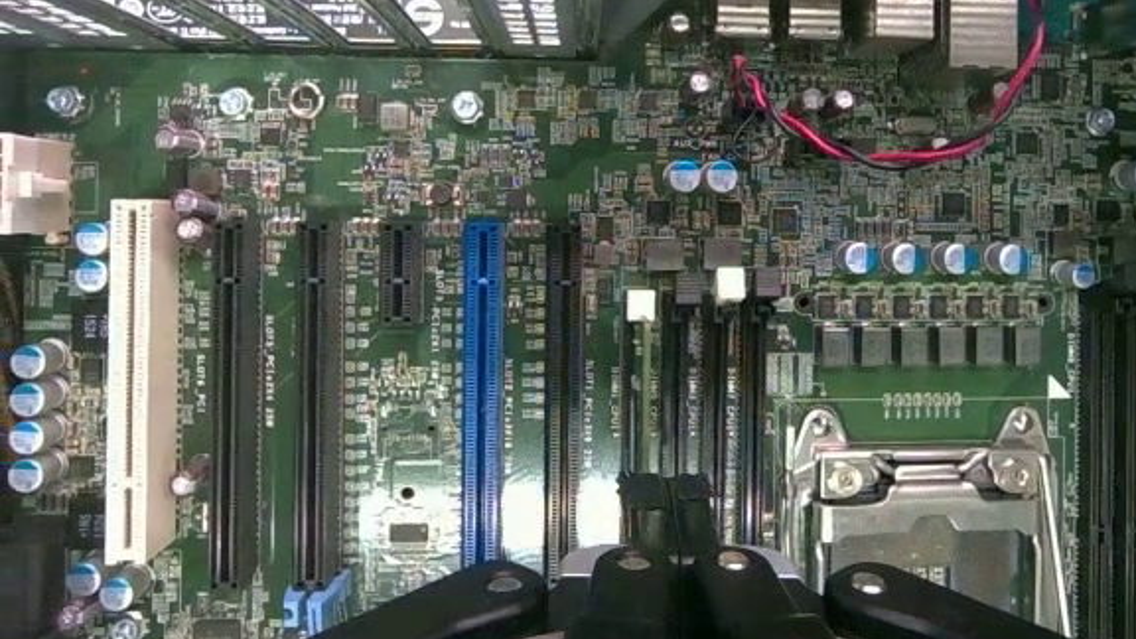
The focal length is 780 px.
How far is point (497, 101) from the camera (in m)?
0.203
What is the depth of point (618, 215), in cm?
20.5
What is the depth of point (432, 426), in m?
0.200
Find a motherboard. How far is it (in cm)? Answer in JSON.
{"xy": [426, 298], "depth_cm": 20.1}
